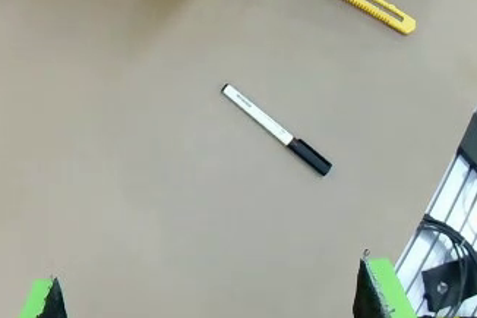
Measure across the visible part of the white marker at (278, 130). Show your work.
True span ≈ 13.6 cm
Opposite edges: (224, 87), (328, 170)
Span in pixels = sqrt((328 - 224)^2 + (170 - 87)^2) = 133 px
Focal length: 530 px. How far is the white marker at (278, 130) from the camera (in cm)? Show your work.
Depth = focal length * true span / span in pixels = 530 * 13.6 / 133 = 54.2 cm
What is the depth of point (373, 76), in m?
0.554
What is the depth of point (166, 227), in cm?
50.5
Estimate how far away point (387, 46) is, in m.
0.565
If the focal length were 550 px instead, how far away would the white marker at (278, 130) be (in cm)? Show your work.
Depth = focal length * true span / span in pixels = 550 * 13.6 / 133 = 56.2 cm
